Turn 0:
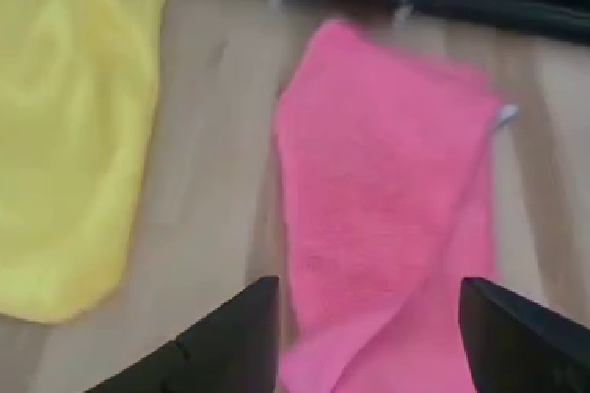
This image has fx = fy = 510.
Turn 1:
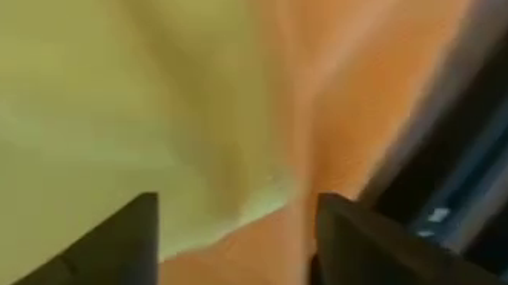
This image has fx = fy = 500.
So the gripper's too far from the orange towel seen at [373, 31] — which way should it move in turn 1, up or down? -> up
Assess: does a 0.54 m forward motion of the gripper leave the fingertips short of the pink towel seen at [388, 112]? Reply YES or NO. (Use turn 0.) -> NO
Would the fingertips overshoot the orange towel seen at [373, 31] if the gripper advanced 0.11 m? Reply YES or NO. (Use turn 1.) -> YES
